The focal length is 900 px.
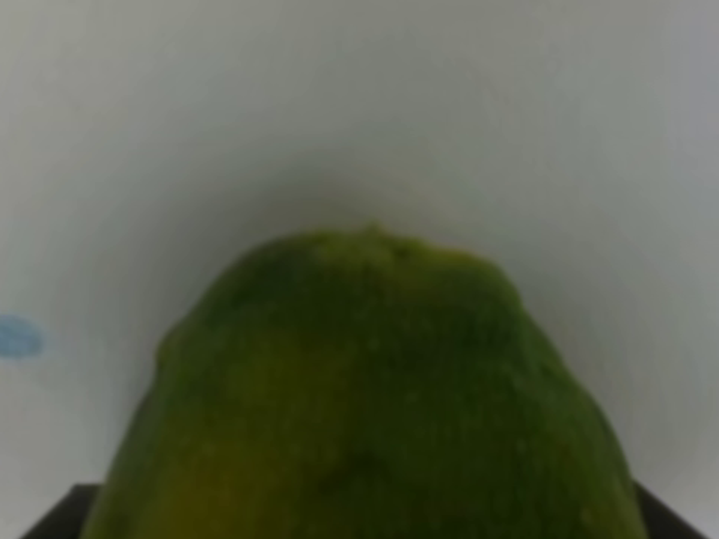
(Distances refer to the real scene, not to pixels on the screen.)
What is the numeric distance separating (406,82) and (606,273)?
0.037 m

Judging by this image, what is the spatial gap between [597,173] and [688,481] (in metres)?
0.047

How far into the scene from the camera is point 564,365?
0.123 m

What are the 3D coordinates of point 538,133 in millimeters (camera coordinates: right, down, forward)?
(23, -17, 118)

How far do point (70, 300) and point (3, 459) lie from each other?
0.027 metres

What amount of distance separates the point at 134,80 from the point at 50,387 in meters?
0.045

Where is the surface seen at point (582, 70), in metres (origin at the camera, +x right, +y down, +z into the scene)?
(0.028, -0.025, 0.116)

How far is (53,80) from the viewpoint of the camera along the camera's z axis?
0.381 ft

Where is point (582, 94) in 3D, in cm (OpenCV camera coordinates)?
(2.8, -2.2, 11.6)

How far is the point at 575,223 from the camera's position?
0.121 m

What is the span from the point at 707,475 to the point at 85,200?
0.308 ft

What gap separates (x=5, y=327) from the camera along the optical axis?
125 millimetres

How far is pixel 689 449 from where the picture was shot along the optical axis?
0.424ft

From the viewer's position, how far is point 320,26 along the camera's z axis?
0.114m

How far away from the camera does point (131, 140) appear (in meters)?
0.118

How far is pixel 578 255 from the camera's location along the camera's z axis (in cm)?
12.2

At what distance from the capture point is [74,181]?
0.392 feet
